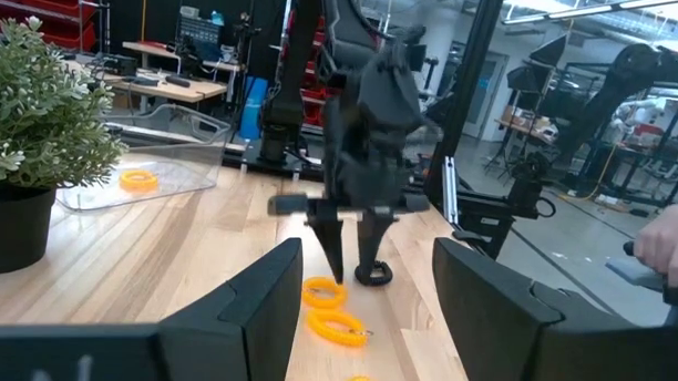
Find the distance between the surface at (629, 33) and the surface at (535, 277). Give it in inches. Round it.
Roughly 135 in in a straight line.
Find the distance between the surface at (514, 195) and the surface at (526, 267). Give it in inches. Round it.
Roughly 89 in in a straight line.
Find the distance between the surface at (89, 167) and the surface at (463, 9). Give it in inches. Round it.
Roughly 182 in in a straight line.
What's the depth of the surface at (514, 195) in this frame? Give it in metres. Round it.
Roughly 0.88 m from the viewpoint.
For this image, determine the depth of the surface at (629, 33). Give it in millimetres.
The surface at (629, 33) sits about 4120 mm away.
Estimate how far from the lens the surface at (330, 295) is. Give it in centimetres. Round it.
Estimated at 41 cm.
